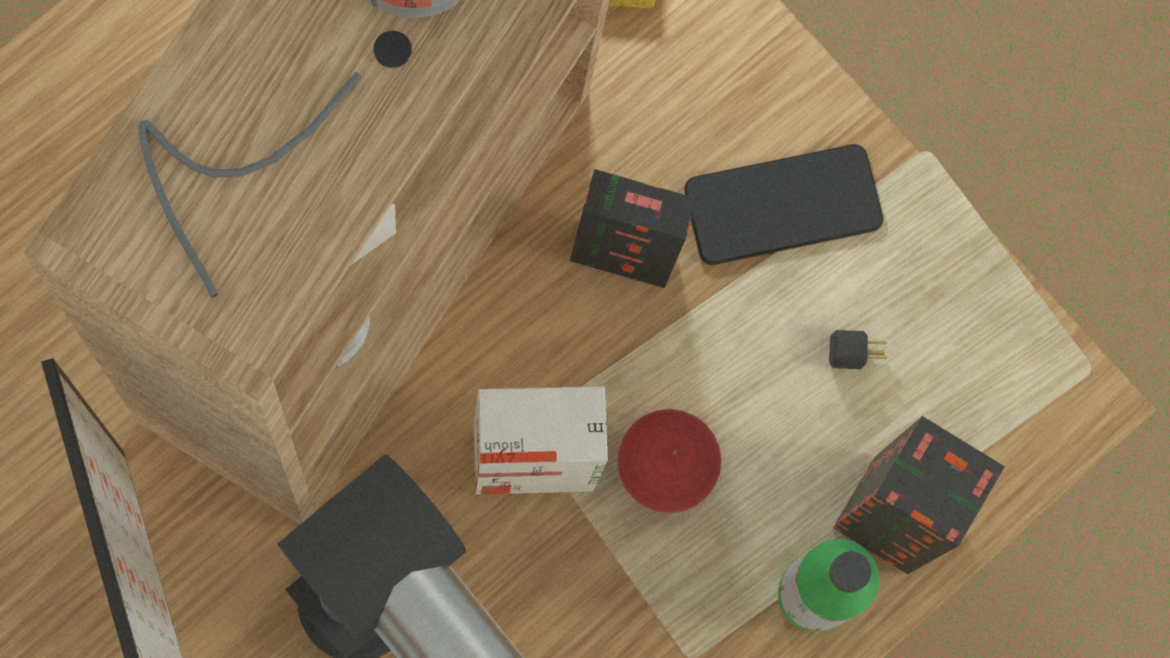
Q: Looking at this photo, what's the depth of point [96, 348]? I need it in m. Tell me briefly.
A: It's roughly 1.68 m from the lens.
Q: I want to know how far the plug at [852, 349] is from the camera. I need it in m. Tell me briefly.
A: The plug at [852, 349] sits about 2.03 m away.
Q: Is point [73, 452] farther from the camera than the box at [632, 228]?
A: nope
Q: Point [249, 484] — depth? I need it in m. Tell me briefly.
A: The camera is 1.93 m from point [249, 484].
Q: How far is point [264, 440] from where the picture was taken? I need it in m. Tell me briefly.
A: 1.59 m from the camera.
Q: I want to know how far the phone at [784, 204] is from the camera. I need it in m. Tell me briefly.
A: Maybe 2.07 m.
